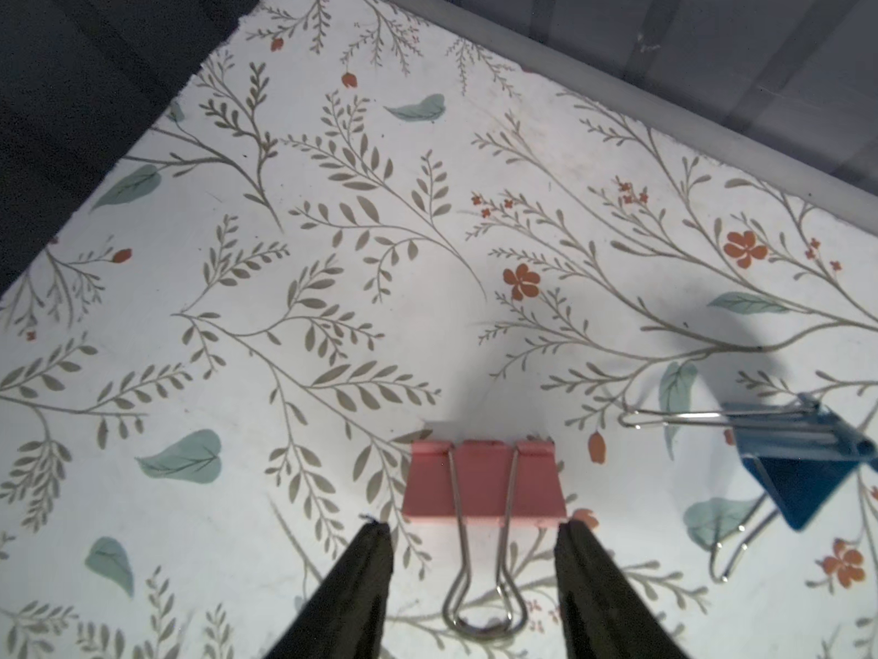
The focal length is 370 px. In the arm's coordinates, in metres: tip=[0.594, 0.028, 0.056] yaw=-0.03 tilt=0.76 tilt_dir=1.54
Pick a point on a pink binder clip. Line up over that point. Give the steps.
Pink binder clip: at (483, 480)
Going straight down, the gripper lands at: (468, 527)
Offset right in the image ≈ 0.005 m
Offset up in the image ≈ 0.011 m
Image right, in the arm's axes = (cos(yaw), sin(yaw)) = (cos(-0.03), sin(-0.03)) = (1.000, -0.030)
Image up, in the arm's axes = (-sin(yaw), cos(yaw)) = (0.030, 1.000)
Move = offset right · image right + offset up · image up = 0.005 · (1.000, -0.030) + 0.011 · (0.030, 1.000) = (0.005, 0.011) m
Goal = tip + move = (0.594, 0.028) + (0.005, 0.011) = (0.599, 0.039) m
Distance to move = √(0.005² + 0.011²) = 0.012 m
Lined up to begin with (within 0.02 m)? 0.012 < 0.02, so yes
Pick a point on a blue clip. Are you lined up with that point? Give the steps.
Blue clip: at (798, 474)
Going straight down, the gripper lands at: (468, 527)
Offset right in the image ≈ 0.083 m
Offset up in the image ≈ 0.014 m
Image right, in the arm's axes = (cos(yaw), sin(yaw)) = (cos(-0.03), sin(-0.03)) = (1.000, -0.030)
Image up, in the arm's axes = (-sin(yaw), cos(yaw)) = (0.030, 1.000)
Move = offset right · image right + offset up · image up = 0.083 · (1.000, -0.030) + 0.014 · (0.030, 1.000) = (0.083, 0.012) m
Goal = tip + move = (0.594, 0.028) + (0.083, 0.012) = (0.677, 0.040) m
Distance to move = √(0.083² + 0.012²) = 0.084 m
Lined up (within 0.02 m)? 0.084 ≥ 0.02, so no
